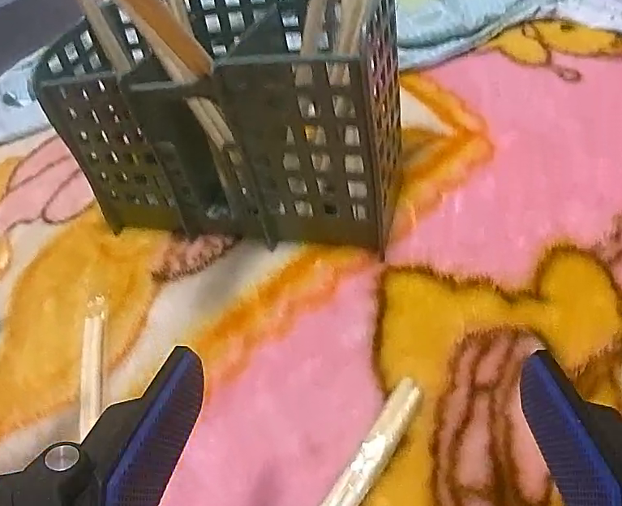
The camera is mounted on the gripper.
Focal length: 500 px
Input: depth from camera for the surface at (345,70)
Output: about 17.4 centimetres
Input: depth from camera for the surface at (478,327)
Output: about 20.5 centimetres
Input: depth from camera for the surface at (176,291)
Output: about 25.4 centimetres
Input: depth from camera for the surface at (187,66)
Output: about 18.6 centimetres
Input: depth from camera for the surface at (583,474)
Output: about 7.4 centimetres
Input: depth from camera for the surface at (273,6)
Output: about 23.0 centimetres
